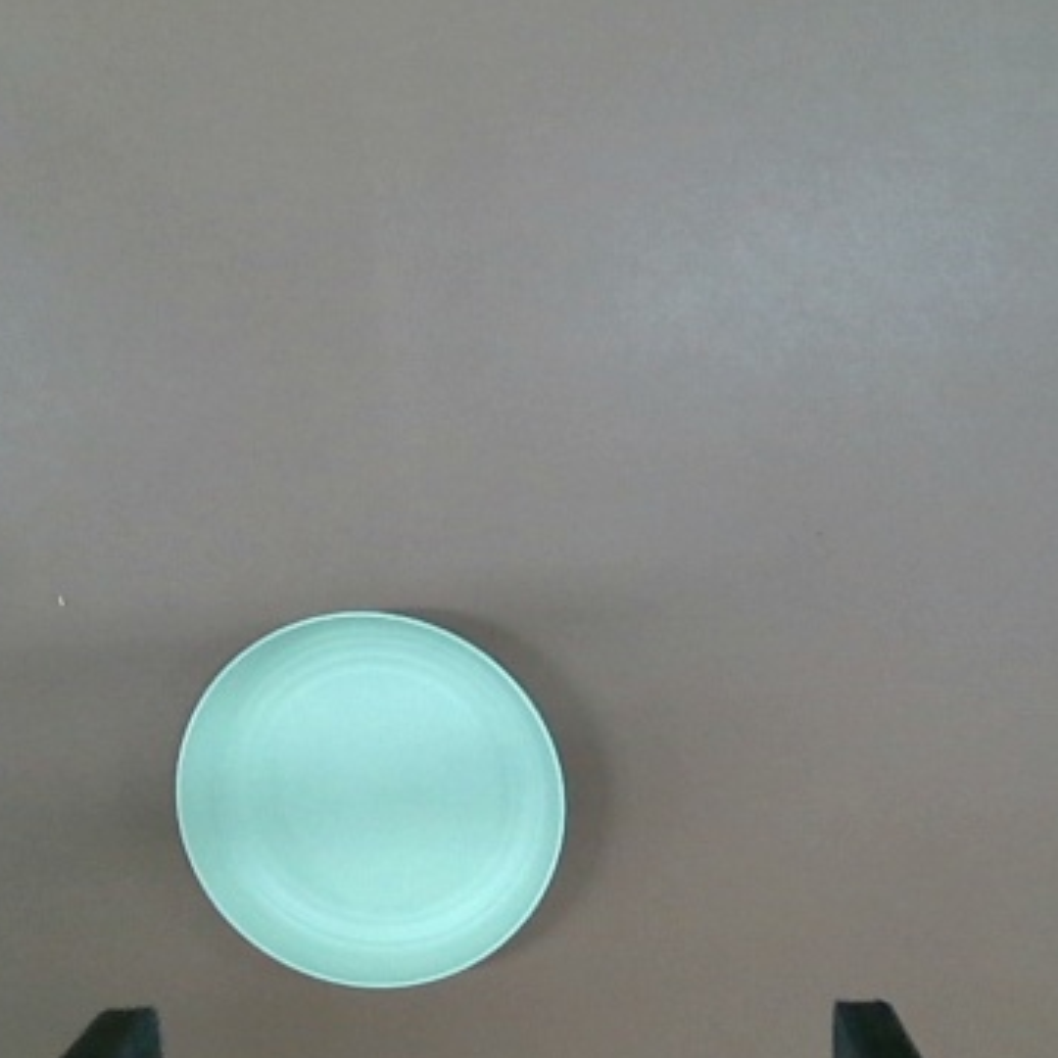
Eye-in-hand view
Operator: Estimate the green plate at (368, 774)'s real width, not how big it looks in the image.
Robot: 22.3 cm
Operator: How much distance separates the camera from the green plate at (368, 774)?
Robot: 66.3 cm
